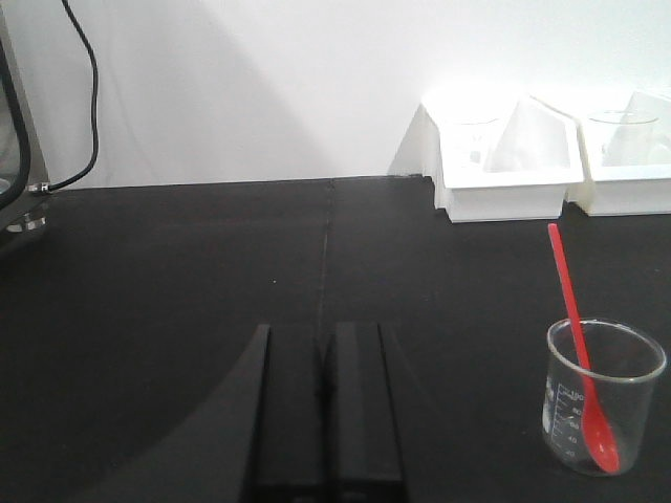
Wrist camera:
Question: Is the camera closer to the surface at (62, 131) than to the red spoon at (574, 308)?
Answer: nope

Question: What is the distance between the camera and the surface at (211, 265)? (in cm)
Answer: It's 56.5 cm away.

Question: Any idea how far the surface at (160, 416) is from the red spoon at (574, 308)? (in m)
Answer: roughly 0.278 m

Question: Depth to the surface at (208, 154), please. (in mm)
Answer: The camera is 824 mm from the surface at (208, 154).

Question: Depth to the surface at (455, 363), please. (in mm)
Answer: It's about 391 mm away.

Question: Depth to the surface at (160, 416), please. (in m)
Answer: 0.359 m, roughly.

